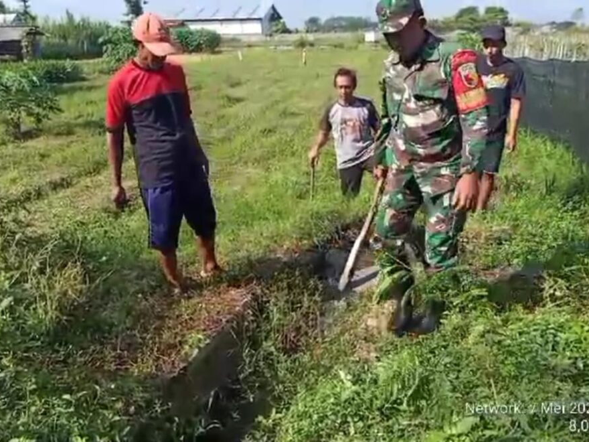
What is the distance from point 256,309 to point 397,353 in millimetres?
1006

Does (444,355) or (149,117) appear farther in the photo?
(149,117)

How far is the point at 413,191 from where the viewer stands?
13.6 feet

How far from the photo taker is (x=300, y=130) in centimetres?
1266

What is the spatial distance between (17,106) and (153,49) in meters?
9.35

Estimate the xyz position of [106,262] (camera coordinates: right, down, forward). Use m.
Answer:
(-1.05, 0.23, 4.61)

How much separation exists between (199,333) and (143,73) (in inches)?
54.8

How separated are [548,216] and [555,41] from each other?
60.4 feet

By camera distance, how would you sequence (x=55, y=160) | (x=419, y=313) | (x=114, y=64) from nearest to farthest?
(x=419, y=313) → (x=55, y=160) → (x=114, y=64)

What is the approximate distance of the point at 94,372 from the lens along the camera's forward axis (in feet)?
11.2

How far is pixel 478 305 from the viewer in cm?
403

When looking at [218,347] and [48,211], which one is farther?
[48,211]

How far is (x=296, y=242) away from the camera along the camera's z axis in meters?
5.53

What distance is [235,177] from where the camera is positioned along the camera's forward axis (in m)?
9.02

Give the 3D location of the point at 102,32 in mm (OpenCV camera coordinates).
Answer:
(-10967, -10780, 47222)

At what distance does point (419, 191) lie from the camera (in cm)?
412

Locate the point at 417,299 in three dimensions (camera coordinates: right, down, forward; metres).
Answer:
(0.63, 0.40, 4.17)

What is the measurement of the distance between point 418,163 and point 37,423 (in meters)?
2.12

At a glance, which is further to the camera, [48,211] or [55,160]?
[55,160]

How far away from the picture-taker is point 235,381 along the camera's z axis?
13.3 feet

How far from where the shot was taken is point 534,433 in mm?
2673

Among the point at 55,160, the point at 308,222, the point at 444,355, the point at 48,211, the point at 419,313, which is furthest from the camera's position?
the point at 55,160

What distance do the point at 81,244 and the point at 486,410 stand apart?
2619mm
